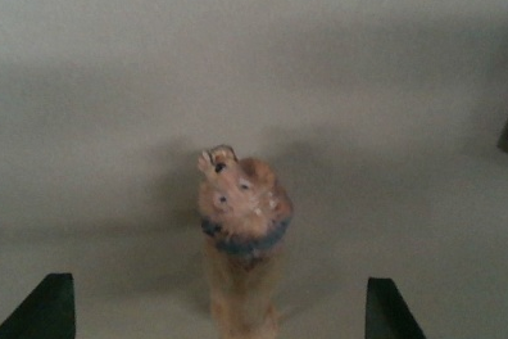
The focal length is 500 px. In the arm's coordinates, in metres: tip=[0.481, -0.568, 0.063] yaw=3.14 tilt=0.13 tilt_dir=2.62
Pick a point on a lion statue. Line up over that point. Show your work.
Lion statue: pixel (243, 248)
Where the gripper would land: (218, 279)
Offset right in the picture ≈ 0.008 m
Offset up in the picture ≈ 0.019 m
Picture right, in the arm's axes = (cos(yaw), sin(yaw)) = (cos(3.14), sin(3.14)) = (-1.000, 0.002)
Picture up, in the arm's axes = (-sin(yaw), cos(yaw)) = (-0.002, -1.000)
Move = offset right × picture right + offset up × picture up = 0.008 × (-1.000, 0.002) + 0.019 × (-0.002, -1.000) = (-0.008, -0.019) m
Target = tip + move = (0.481, -0.568) + (-0.008, -0.019) = (0.473, -0.587) m
Length of the move = √((-0.008)² + (-0.019)²) = 0.021 m
Already lined up (within 0.02 m)? 0.021 ≥ 0.02, so no
